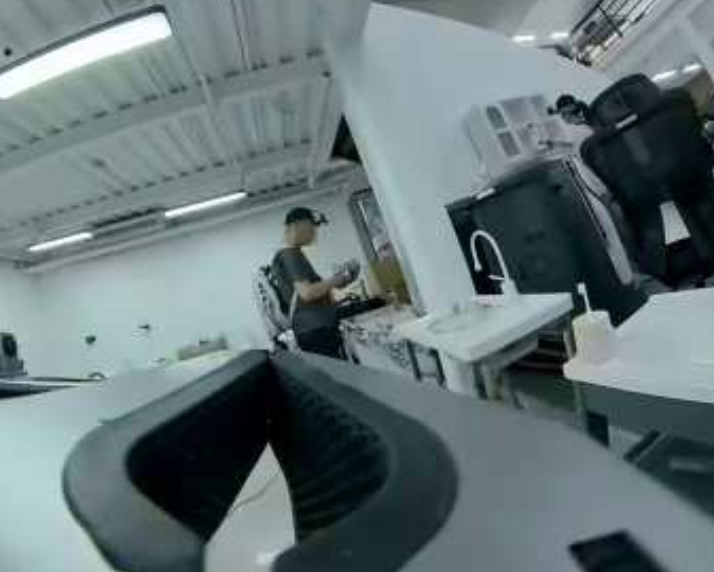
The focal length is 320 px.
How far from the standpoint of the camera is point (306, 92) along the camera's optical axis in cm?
268.9

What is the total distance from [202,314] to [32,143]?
3.101 m

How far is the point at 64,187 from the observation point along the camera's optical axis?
8.376ft

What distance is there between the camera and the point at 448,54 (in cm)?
293.4

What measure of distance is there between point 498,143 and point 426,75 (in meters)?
1.007

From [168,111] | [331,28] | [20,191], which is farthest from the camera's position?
[20,191]

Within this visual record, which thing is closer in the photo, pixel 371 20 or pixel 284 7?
pixel 284 7

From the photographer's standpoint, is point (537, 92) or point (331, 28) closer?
point (331, 28)

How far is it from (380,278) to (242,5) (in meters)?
2.375

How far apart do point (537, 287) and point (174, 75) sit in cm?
273.5

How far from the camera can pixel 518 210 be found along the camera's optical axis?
1.639 metres

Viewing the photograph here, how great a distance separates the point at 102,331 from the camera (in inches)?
152.28

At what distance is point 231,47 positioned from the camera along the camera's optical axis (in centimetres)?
173.9

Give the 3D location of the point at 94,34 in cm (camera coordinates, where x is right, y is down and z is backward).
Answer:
(-122.3, -115.9, -86.9)

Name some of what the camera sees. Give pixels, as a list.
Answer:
- cup [590,337]

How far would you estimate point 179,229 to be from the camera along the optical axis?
3982 millimetres

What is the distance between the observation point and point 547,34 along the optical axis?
542.0cm

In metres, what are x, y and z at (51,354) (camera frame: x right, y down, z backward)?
(-4.441, 1.393, -3.614)
